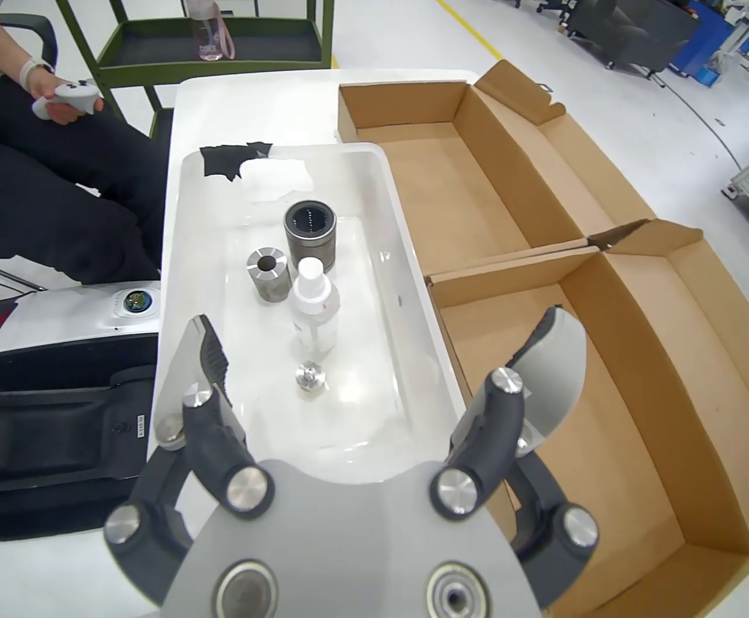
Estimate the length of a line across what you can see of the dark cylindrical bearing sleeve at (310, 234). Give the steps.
True size ≈ 4.6 cm
Opposite edges: (286, 234), (335, 235)
Apparent size = √((335 − 286)² + (235 − 234)²) = 49 px
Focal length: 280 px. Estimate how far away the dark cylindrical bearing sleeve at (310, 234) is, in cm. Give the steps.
Depth = focal length × true size / apparent size = 280 × 4.6 / 49 = 26.3 cm
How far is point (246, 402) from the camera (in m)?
0.260
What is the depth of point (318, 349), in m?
0.279
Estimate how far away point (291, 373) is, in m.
0.277
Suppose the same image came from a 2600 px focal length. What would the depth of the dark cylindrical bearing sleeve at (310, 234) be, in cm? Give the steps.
Depth = focal length × true size / apparent size = 2600 × 4.6 / 49 = 244.1 cm
